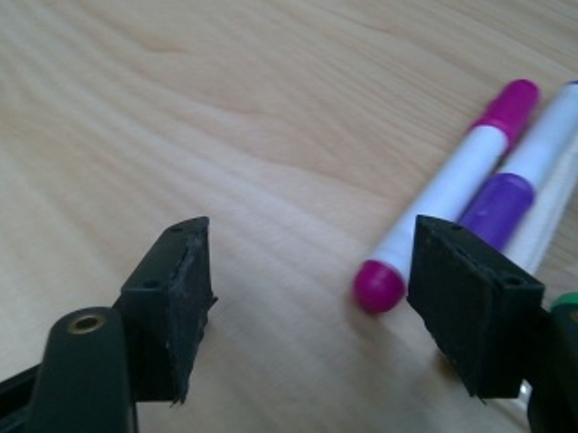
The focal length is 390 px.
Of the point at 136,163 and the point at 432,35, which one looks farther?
the point at 432,35

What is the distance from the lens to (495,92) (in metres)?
0.191

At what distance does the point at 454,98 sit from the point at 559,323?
0.145 metres

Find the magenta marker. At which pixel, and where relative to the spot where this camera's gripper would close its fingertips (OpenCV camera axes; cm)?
(454, 193), offset (5.1, -1.4, 2.2)

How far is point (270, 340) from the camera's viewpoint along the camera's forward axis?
108 millimetres

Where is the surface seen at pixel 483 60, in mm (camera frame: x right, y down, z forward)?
(101, -81, 206)

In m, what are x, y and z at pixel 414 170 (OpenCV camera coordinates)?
(0.048, -0.018, 0.153)

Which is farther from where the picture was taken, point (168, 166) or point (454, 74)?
point (454, 74)

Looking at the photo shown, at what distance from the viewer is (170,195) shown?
130 millimetres

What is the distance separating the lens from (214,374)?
10.1 cm

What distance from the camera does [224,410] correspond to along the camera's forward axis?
9.7cm

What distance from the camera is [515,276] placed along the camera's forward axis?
0.068 meters

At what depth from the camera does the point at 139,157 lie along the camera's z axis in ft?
0.450

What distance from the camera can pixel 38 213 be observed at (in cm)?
11.9

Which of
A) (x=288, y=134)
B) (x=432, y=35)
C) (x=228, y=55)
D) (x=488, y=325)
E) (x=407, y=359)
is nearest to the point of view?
(x=488, y=325)

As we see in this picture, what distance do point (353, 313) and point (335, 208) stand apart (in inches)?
1.49

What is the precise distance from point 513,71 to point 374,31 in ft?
0.243
